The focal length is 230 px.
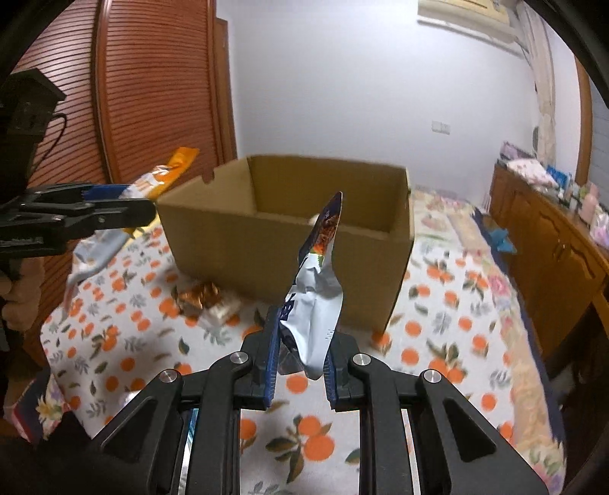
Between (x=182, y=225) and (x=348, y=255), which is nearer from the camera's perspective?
(x=348, y=255)

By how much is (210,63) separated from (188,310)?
4.357ft

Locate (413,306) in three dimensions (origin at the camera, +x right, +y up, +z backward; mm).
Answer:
(144, -68, -262)

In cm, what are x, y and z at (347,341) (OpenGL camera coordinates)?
(2.0, -3.7, -9.0)

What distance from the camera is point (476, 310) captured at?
0.783 feet

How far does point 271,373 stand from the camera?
75 millimetres

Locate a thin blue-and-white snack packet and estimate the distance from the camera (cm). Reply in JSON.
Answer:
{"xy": [315, 288], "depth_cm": 10.5}

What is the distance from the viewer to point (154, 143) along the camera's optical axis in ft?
2.603

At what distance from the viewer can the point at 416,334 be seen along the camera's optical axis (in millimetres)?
227

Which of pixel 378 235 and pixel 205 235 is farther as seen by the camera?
pixel 205 235

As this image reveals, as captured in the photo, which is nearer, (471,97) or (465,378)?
(465,378)

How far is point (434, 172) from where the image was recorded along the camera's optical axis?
5.719 feet

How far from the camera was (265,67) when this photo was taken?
1658 millimetres

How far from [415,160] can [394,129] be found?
0.330 m

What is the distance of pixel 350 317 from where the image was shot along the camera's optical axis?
23.8 centimetres

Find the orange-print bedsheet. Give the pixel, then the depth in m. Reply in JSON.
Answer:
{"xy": [437, 335], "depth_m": 0.222}

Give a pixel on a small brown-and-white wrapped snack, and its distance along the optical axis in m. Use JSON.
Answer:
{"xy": [204, 300], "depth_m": 0.271}

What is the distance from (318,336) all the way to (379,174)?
33.5cm

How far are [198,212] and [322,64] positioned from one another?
2.040 meters

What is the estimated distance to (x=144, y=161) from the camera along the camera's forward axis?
2.515ft
